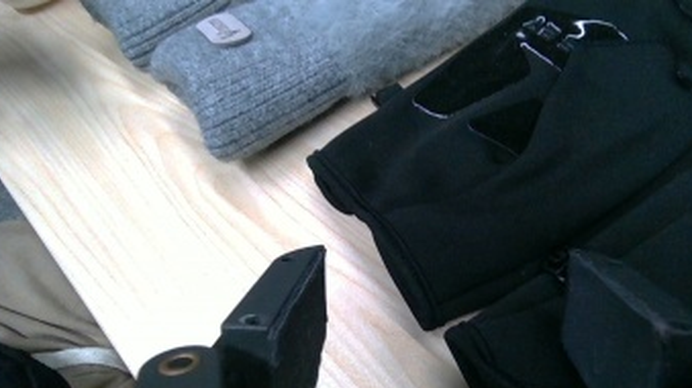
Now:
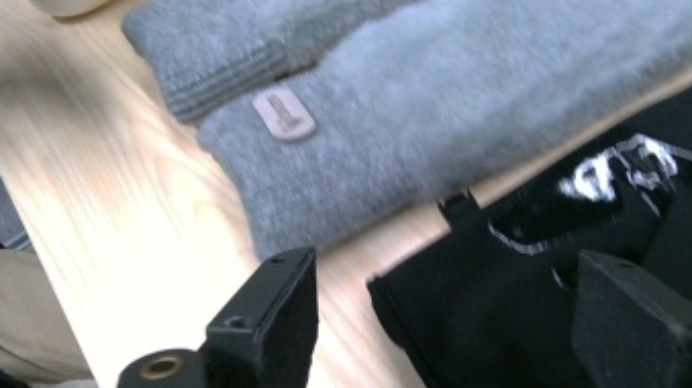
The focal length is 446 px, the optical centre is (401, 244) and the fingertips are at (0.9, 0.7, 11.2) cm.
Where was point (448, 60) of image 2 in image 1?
out of view
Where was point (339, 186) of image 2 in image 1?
[275, 78]
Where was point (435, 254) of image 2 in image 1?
[366, 126]
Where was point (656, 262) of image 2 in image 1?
[556, 102]
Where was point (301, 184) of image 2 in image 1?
[240, 78]
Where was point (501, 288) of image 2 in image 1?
[422, 142]
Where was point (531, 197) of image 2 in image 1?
[448, 72]
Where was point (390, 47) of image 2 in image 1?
out of view
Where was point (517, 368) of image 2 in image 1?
[436, 194]
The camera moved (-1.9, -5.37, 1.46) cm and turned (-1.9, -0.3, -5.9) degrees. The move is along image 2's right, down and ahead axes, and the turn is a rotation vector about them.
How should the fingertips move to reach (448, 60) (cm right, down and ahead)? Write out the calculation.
In image 1: out of view, so can't triangulate
Depth ≈ 16.9 cm
Right of the camera = (x − centre x) × depth / focal length = (448 − 401) × 16.9 / 446 = 1.8 cm
Down from the camera = (y − centre y) × depth / focal length = (60 − 244) × 16.9 / 446 = -7.0 cm
Offset = (right, down, depth) − fingertips = (1.8, -7.0, 16.9) − (0.9, 0.7, 11.2) = (0.9, -7.7, 5.7) cm
Between the fingers? no
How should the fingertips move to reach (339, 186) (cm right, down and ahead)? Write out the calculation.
In image 1: (275, 78)
Lens distortion: small
With the camera's turn undone = (275, 78) rotated by (1.9, 0.3, 5.9) degrees = (295, 49)
Shift in y = 49 − 186 = -137 px
Pixels from centre = 49 − 244 = -195 px
Depth = (focal length × move down − pixels from centre × move ahead) / shift = (446 × (-5.37) − (-195) × 1.46) / (-137) = (-2395.02 − (-284.7)) / (-137) = -2110.32 / (-137) = 15.4 cm
Right of the camera = (x − centre x) × depth / focal length = (339 − 401) × 15.4 / 446 = -2.1 cm
Down from the camera = (y − centre y) × depth / focal length = (186 − 244) × 15.4 / 446 = -2.0 cm
Offset = (right, down, depth) − fingertips = (-2.1, -2.0, 15.4) − (0.9, 0.7, 11.2) = (-3.0, -2.7, 4.2) cm
Between the fingers? no
